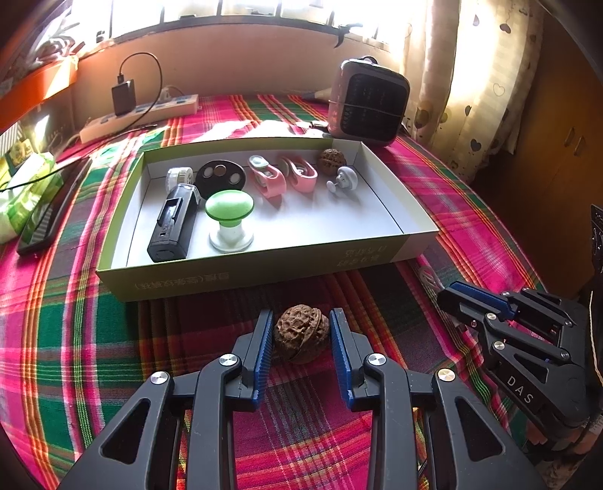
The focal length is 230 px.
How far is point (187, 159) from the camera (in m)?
0.199
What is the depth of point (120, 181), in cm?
19.4
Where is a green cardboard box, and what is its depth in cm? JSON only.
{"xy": [241, 273], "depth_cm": 13.1}
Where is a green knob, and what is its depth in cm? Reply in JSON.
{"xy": [229, 221], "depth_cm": 13.9}
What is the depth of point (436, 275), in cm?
18.4
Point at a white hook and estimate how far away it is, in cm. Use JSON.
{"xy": [345, 179], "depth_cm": 21.6}
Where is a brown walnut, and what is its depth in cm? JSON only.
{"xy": [300, 334], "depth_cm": 10.6}
